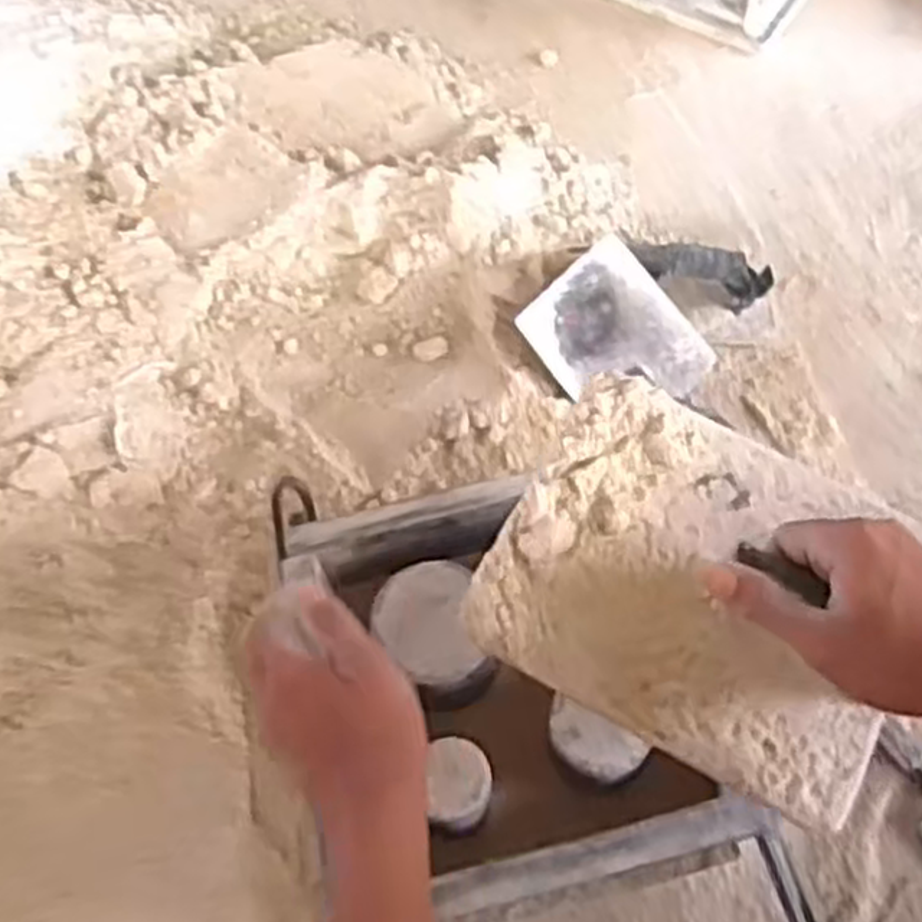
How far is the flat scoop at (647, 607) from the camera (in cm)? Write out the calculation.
Edges: (504, 522), (885, 721)
Actual size ≈ 21.6 cm
Size in pixels = sqrt((885 - 504)^2 + (721 - 522)^2) = 430 px
Focal length ≈ 1080 px
Depth = focal length * actual size / size in pixels = 1080 * 21.6 / 430 = 54.3 cm
